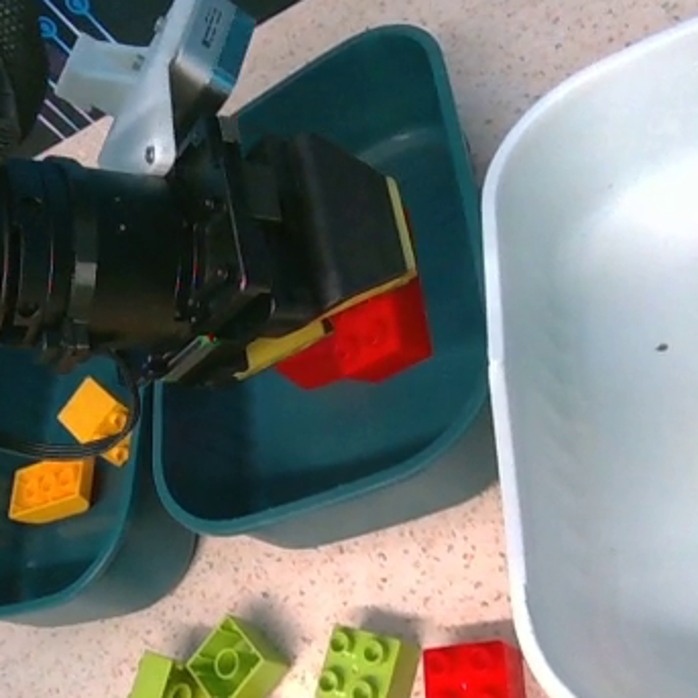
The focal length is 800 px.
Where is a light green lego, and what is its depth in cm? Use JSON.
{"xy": [235, 664], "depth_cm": 36.1}
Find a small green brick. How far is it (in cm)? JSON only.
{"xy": [367, 678], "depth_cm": 31.0}
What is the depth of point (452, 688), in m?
0.288
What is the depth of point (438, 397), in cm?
35.8
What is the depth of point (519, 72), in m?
0.403
